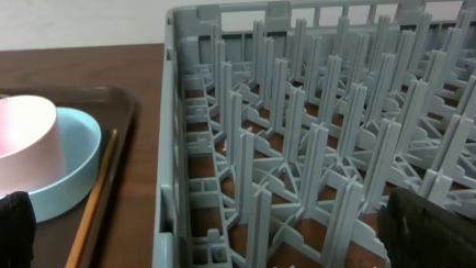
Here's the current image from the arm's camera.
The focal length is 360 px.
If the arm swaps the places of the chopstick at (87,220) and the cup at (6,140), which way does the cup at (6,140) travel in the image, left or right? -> right
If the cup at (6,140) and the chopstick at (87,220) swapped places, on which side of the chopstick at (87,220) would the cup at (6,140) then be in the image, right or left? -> right
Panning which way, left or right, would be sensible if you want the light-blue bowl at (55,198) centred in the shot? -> left
